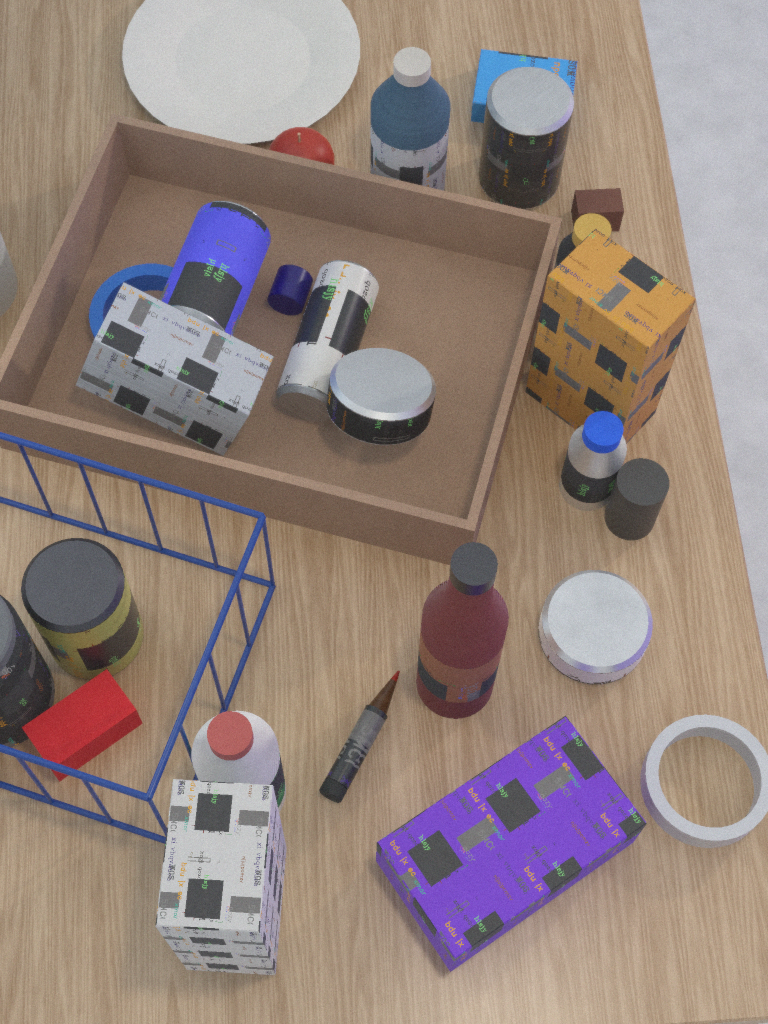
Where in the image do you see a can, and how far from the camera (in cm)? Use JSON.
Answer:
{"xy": [83, 607], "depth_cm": 106.1}

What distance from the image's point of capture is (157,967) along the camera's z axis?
106.3 cm

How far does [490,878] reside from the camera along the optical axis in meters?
1.031

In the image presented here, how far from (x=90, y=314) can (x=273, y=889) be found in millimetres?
528

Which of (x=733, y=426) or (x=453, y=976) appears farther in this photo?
(x=733, y=426)

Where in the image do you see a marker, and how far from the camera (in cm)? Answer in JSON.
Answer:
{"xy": [358, 744], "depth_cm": 111.5}

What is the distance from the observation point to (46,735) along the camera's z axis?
109.9 cm

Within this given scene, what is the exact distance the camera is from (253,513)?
1.067 metres

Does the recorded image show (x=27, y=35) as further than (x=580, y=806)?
Yes

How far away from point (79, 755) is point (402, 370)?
389 millimetres

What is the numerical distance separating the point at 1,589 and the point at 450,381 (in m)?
0.407

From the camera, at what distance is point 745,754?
112.4cm

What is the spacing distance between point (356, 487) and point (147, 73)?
46.9 centimetres

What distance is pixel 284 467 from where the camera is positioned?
1.231m

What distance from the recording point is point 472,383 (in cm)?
126.7

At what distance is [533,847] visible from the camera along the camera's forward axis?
1040 millimetres

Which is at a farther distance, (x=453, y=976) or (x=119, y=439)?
(x=119, y=439)

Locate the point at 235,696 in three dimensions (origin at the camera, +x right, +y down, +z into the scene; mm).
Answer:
(-114, 142, 1149)

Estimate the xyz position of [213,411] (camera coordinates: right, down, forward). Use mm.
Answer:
(-134, -79, 1176)
